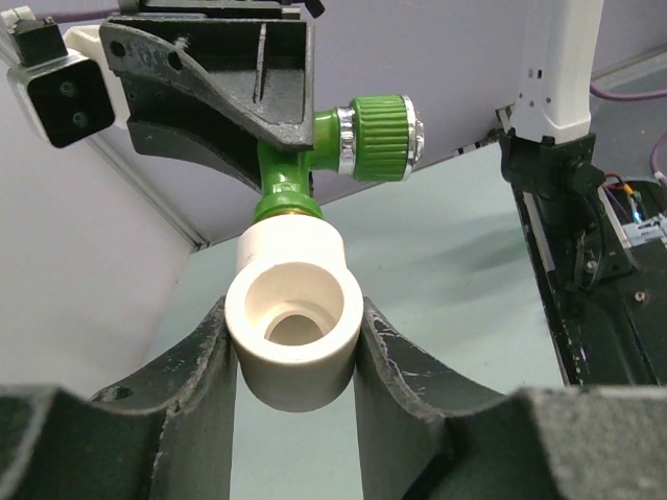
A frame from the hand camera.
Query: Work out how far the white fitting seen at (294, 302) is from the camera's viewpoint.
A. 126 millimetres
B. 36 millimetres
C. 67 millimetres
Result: A
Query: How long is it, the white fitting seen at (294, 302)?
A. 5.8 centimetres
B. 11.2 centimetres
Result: A
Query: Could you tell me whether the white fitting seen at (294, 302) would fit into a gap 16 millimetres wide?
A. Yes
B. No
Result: B
